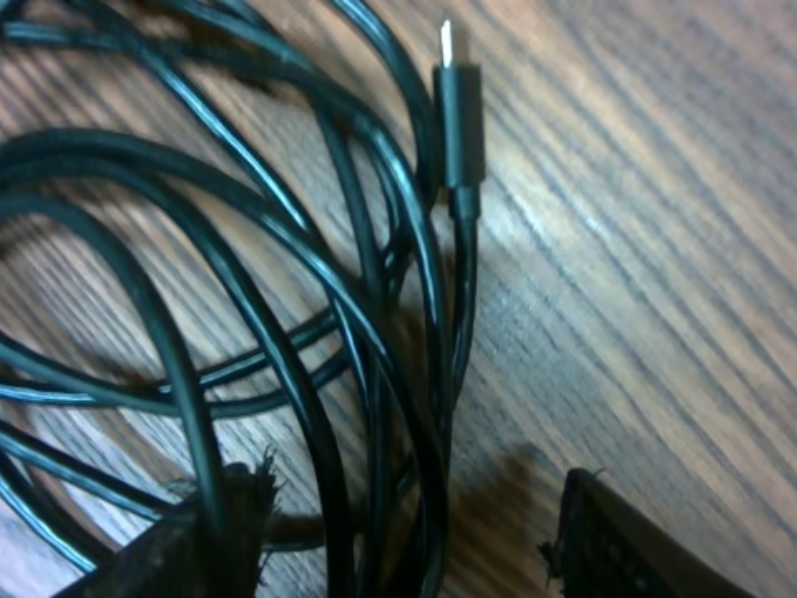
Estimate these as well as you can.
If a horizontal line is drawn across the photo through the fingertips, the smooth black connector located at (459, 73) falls above it.
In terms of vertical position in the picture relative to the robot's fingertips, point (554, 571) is further down.
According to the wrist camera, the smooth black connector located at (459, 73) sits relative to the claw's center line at 6.7 cm up.
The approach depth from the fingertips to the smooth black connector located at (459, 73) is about 4.6 cm.
